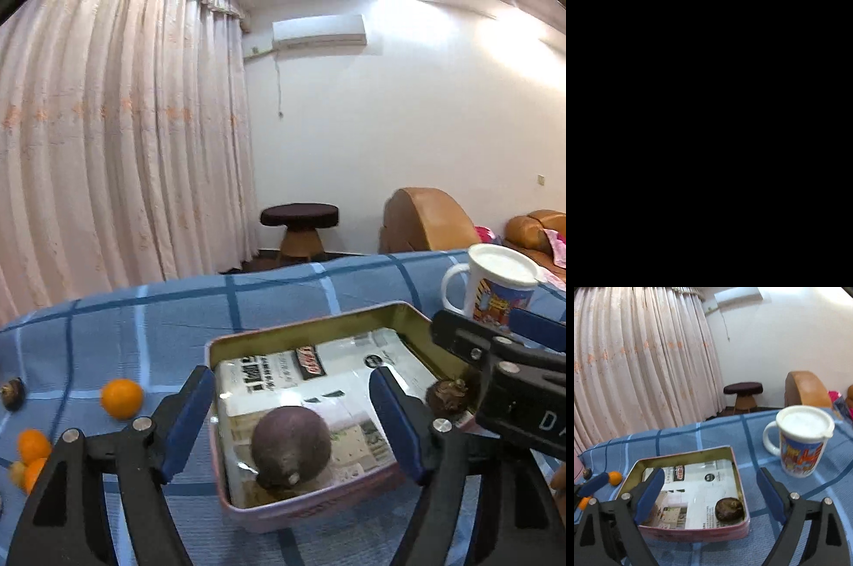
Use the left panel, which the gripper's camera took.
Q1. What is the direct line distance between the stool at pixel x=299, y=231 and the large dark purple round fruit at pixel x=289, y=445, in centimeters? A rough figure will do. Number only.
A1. 198

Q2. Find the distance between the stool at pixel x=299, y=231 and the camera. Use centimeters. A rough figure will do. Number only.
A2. 204

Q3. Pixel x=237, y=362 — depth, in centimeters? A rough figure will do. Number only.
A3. 24

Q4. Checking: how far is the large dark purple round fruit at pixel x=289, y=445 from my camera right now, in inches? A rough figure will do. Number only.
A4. 5

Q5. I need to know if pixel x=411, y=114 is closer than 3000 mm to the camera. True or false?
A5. True

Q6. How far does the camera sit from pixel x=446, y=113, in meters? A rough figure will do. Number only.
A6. 1.66

